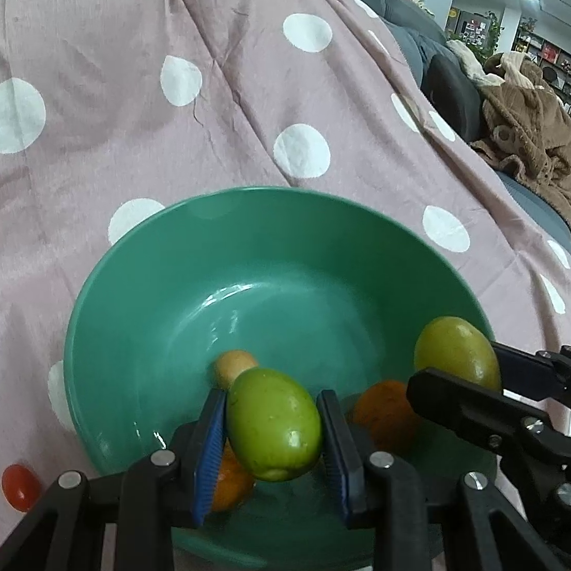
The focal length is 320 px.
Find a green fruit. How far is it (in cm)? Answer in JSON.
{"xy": [274, 430], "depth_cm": 9.3}
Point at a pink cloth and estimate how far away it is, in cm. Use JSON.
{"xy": [69, 137], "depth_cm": 21.5}
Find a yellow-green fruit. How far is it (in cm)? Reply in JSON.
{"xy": [457, 352], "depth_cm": 10.5}
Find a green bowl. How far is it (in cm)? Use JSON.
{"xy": [327, 271], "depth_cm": 23.4}
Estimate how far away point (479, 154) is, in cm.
73.4
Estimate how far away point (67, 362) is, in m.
0.106
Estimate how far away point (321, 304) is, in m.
0.234
